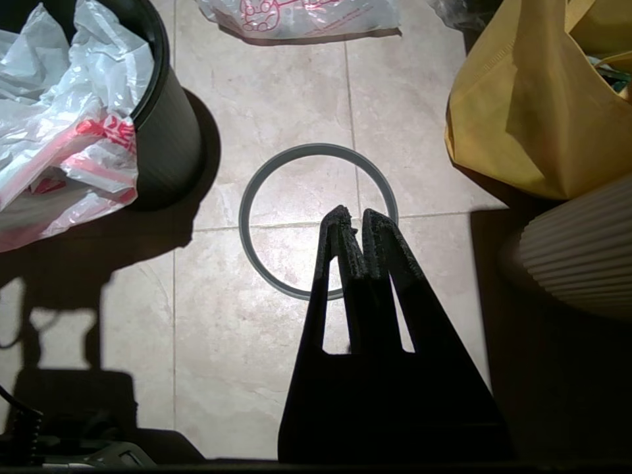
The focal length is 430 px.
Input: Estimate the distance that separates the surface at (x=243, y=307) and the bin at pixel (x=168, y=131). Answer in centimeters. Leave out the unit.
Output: 28.8
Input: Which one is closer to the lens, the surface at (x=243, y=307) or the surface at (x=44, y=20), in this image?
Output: surface at (x=44, y=20)
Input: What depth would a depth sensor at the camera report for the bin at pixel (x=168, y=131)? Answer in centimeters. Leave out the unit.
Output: 52.2
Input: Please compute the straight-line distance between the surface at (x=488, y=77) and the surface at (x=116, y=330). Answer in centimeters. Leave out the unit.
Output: 67.0
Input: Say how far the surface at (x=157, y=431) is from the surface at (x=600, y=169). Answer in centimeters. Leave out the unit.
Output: 69.0
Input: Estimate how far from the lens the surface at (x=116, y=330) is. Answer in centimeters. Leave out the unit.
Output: 66.7
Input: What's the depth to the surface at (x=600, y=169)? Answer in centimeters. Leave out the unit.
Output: 47.6
